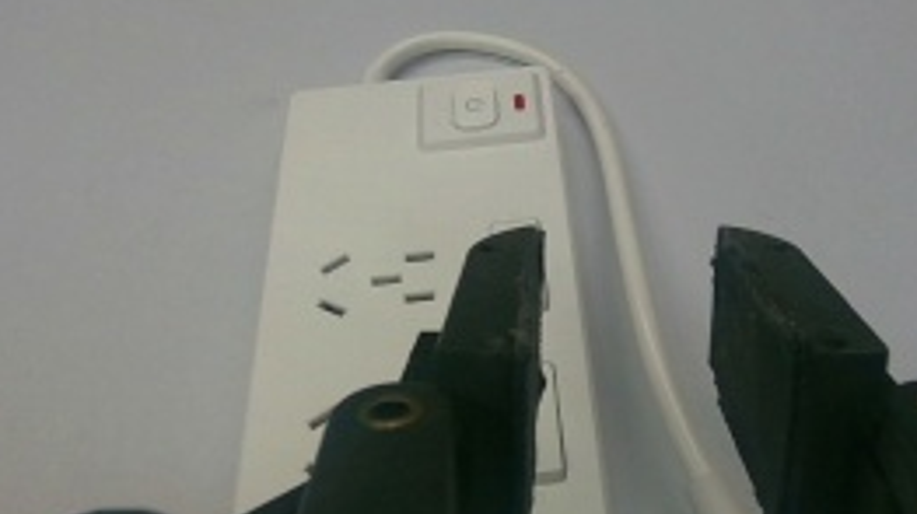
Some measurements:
[request] How long is the square power button at (477, 110) from one end to the other, in centimeters? Just the number.
[reply] 3.8
